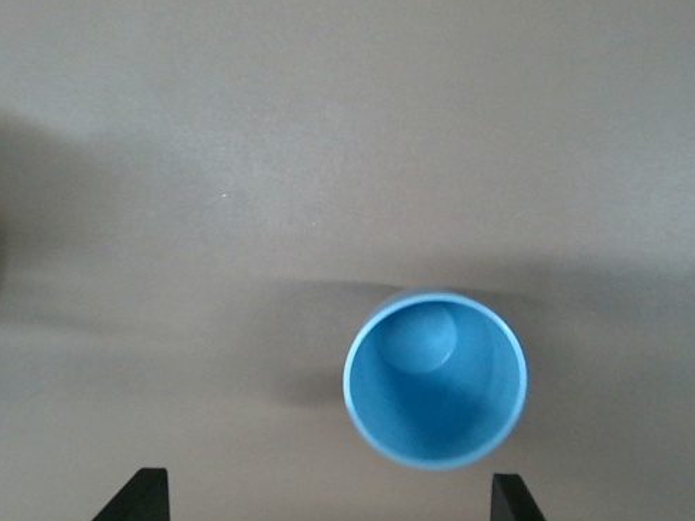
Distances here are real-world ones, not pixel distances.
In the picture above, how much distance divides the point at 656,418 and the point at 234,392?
269 mm

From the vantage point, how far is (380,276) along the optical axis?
33.7 cm

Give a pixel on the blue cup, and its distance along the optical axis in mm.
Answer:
(436, 380), 331 mm

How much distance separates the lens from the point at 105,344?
0.348m

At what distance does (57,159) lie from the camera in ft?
1.117

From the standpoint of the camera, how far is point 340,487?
1.144 feet

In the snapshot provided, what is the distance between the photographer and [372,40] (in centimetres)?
32.6

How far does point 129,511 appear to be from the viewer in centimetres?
12.6

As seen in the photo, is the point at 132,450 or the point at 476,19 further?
the point at 132,450

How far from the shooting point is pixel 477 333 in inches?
12.07

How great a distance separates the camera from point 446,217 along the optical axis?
13.06 inches

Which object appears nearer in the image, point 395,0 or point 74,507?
point 395,0

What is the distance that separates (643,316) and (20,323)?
39.0 centimetres

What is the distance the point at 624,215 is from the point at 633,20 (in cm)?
11.2

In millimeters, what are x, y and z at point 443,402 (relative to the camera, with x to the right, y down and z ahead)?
(54, 80, 304)

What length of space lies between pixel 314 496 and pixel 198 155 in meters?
0.228

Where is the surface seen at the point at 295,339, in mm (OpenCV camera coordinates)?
(-33, 49, 342)
